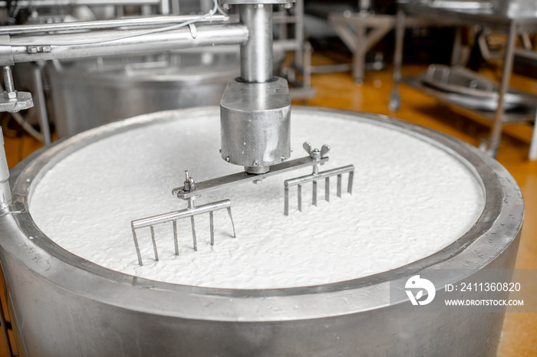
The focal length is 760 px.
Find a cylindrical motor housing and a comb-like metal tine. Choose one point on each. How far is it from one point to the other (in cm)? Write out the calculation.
Cylindrical motor housing: pixel (255, 124), depth ~ 147.4 cm
Comb-like metal tine: pixel (174, 219), depth ~ 148.6 cm
Gap in the image plane ~ 24.4 cm
Depth gap = 148.6 - 147.4 = 1.2 cm
Total distance = sqrt(gap in the image plane**2 + depth gap**2) = sqrt(24.4**2 + 1.2**2) = 24.4 cm
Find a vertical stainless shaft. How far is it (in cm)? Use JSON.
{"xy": [257, 43], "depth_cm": 159.1}
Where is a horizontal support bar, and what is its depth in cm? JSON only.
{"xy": [247, 176], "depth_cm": 158.4}
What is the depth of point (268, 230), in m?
1.592
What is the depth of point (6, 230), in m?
1.515
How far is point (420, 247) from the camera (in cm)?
151.8
